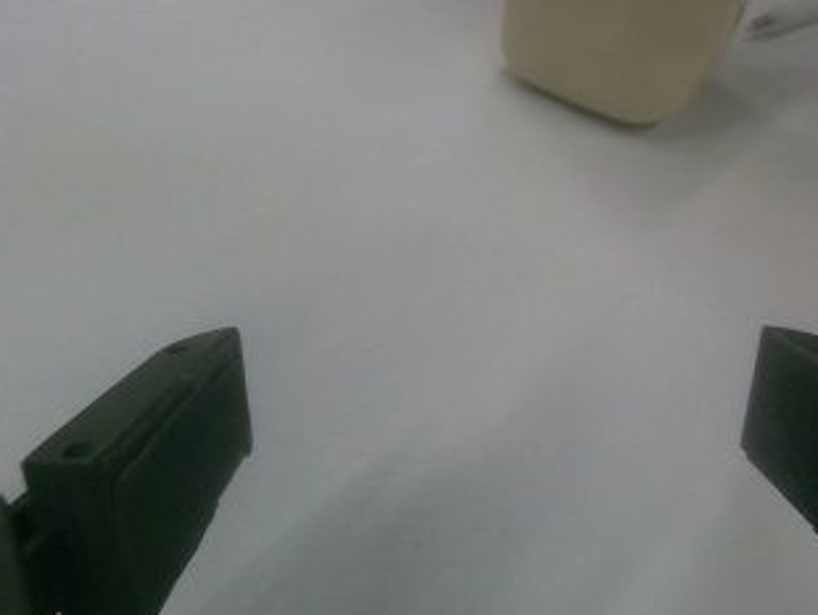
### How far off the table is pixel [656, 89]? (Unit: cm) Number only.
2.2

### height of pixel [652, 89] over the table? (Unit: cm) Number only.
2.2

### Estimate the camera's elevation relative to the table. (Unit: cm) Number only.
13.5

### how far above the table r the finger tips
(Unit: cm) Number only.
4.0

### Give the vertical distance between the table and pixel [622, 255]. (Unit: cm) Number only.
0.0

